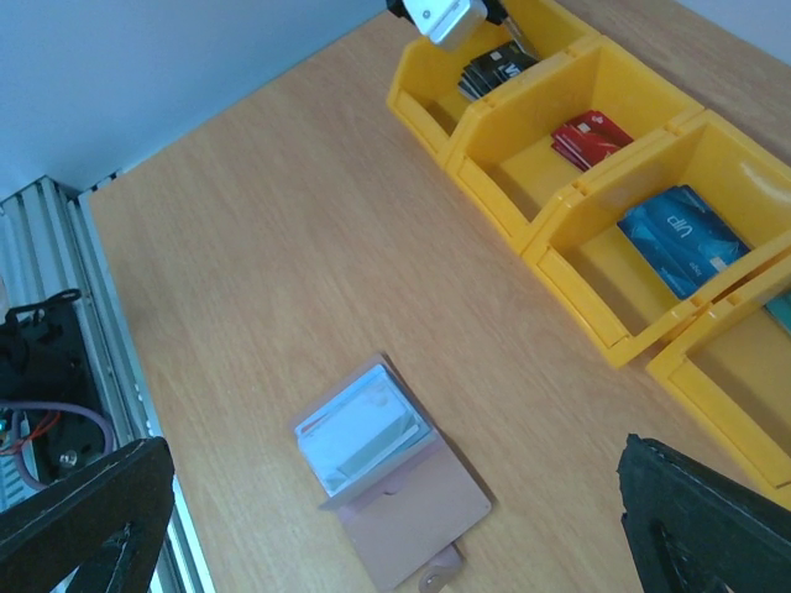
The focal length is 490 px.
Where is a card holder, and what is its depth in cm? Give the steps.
Pixel: (402, 525)
Endpoints: (341, 520), (446, 445)
Size in pixels = √((446 - 341)² + (520 - 445)²) = 129 px
Real size ≈ 10.3 cm
Distance = focal length × real size / size in pixels = 490 × 10.3 / 129 = 39.1 cm
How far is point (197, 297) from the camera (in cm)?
51.3
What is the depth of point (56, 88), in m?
0.58
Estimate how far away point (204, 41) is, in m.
0.62
